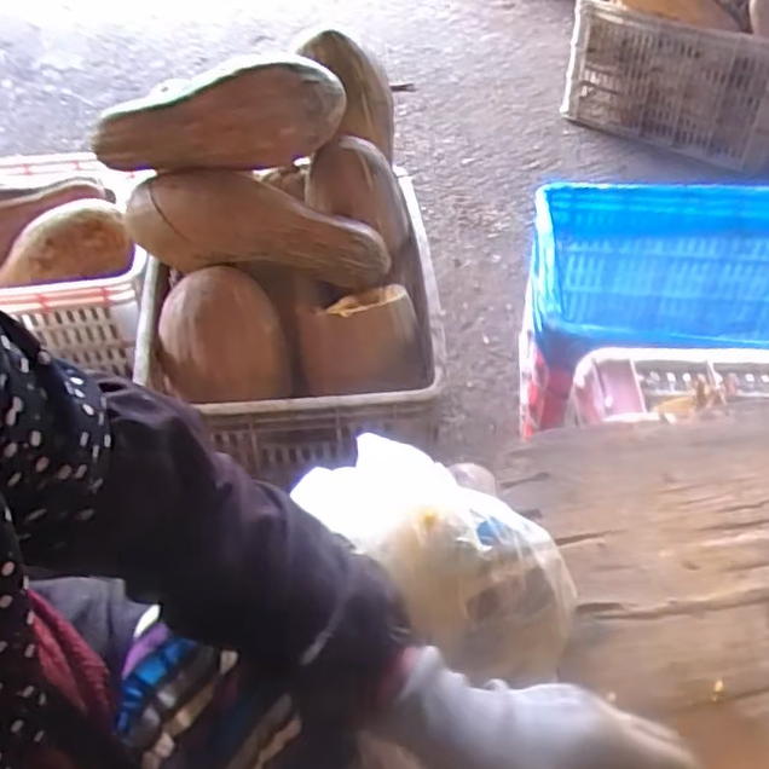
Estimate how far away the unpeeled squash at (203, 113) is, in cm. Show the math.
Edge pixels: (99, 116), (345, 112)
Actual span ≈ 29.5 cm
Span in pixels = sqrt((345 - 99)^2 + (116 - 112)^2) = 246 px
Focal length ≈ 760 px
Distance = focal length * actual span / span in pixels = 760 * 29.5 / 246 = 91.1 cm
